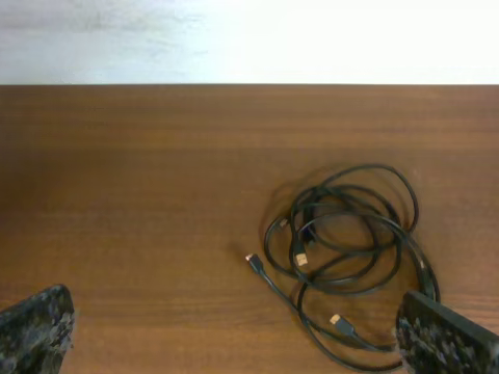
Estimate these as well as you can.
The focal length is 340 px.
- Determine whether the small plug at [254, 260] is positioned to the right of the gripper in the frame.
- Yes.
- If we only count the gripper's forward direction, how far is the small plug at [254, 260] from the fingertips (m)? Round it. Reply in plain English.
- About 0.30 m, forward only.
